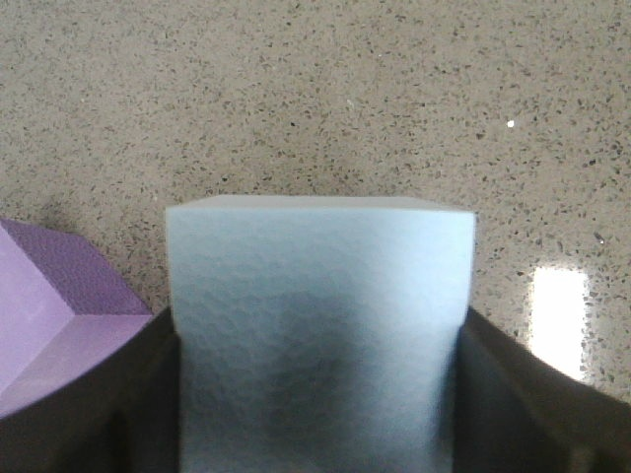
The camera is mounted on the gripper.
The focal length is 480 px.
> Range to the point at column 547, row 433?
0.07 m.
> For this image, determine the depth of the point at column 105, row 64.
0.28 m.
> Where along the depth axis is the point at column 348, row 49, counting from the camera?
0.26 m.
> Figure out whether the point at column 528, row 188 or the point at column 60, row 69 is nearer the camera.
The point at column 528, row 188.
